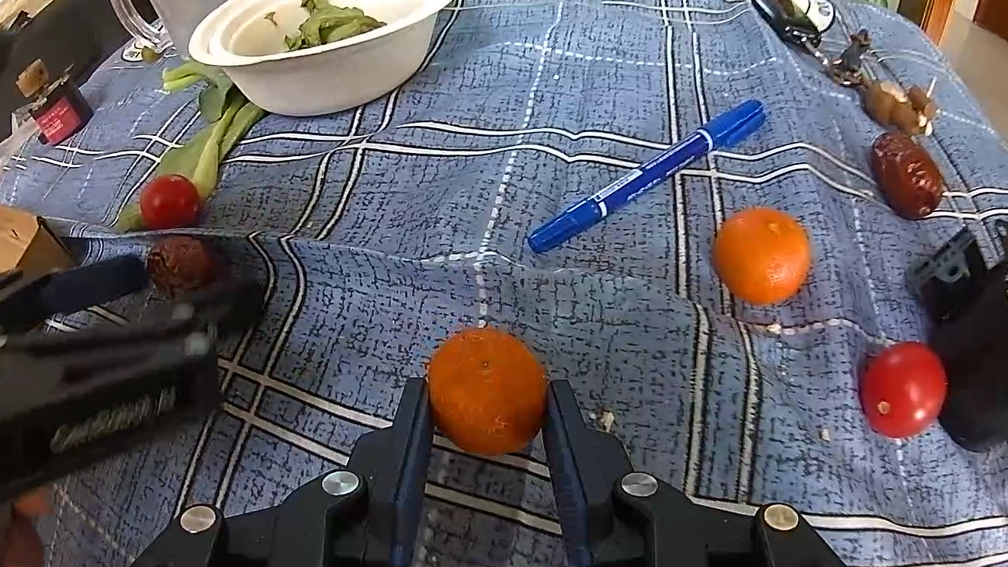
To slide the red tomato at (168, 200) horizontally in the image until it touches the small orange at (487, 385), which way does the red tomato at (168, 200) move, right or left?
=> right
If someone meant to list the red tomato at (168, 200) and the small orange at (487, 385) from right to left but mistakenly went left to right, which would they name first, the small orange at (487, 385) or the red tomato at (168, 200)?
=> the red tomato
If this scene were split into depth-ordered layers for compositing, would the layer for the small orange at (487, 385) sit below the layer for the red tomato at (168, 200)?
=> no
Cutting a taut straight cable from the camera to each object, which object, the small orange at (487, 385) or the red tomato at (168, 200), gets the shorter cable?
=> the small orange
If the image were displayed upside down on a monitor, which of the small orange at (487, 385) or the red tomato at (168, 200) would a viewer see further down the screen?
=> the red tomato
